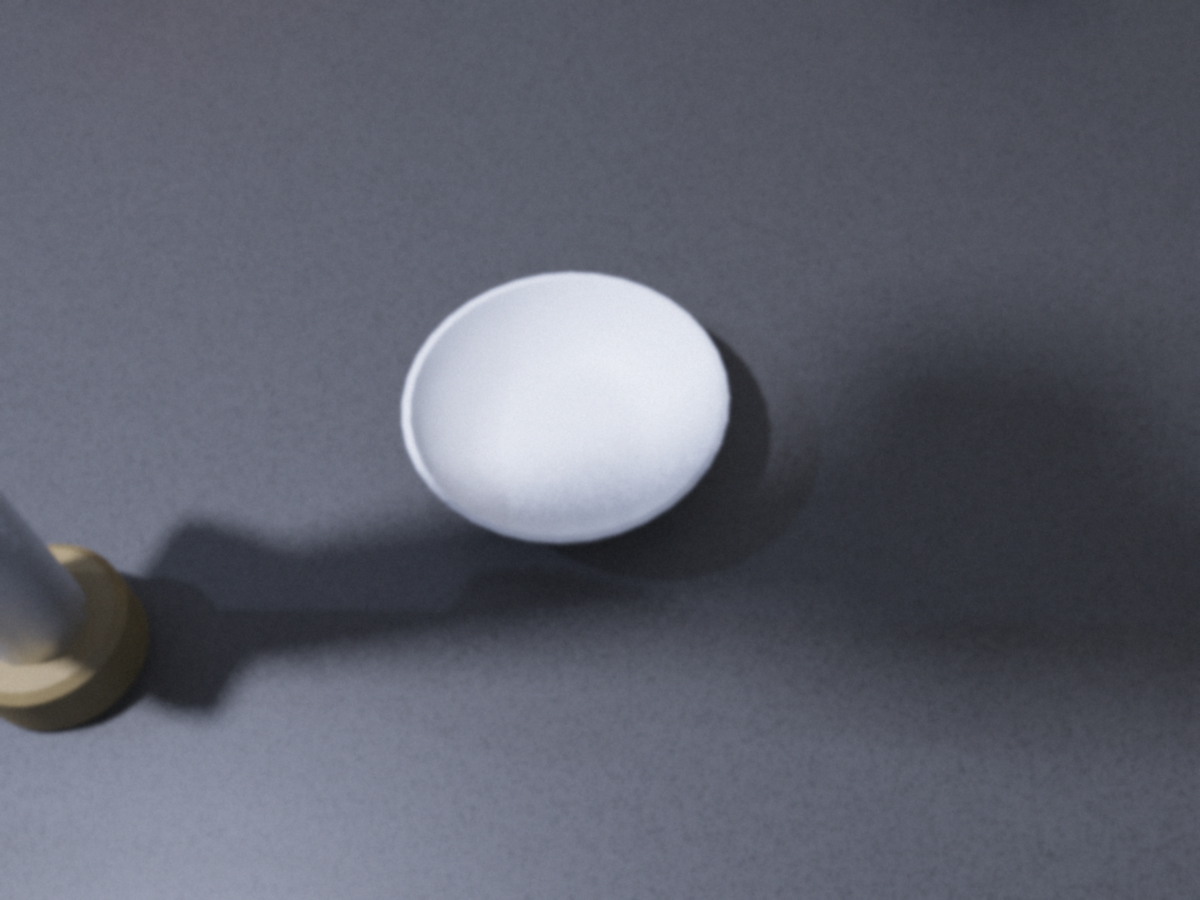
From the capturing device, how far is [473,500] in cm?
58.2

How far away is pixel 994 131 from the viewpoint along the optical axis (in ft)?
2.345

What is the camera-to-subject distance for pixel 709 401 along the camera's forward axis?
1.952ft

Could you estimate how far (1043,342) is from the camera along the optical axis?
63.7cm

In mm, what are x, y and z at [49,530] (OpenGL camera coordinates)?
(-252, -37, -605)

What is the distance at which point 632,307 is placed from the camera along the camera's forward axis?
62.5 centimetres

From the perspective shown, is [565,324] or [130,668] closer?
[130,668]

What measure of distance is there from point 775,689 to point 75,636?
0.287 m

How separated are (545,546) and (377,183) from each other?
0.245 m

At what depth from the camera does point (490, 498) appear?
0.591 metres

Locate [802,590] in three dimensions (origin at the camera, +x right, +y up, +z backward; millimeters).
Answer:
(88, -61, -571)

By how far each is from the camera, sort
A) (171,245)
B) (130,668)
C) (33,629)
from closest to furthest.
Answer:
(33,629)
(130,668)
(171,245)

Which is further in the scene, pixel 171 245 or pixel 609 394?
pixel 171 245

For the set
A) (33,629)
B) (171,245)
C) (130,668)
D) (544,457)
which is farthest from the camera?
(171,245)

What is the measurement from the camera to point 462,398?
618 mm

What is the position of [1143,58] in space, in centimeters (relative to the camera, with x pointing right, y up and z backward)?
(30.5, 22.0, -74.0)

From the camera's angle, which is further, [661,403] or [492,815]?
[661,403]

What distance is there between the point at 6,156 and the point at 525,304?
330 millimetres

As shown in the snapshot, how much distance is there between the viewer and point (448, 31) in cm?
77.9

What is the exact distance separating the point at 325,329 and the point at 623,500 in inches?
7.22

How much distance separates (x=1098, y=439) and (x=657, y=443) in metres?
0.203

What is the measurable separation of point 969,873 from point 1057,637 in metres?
0.110

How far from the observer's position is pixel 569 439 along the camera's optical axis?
0.614m
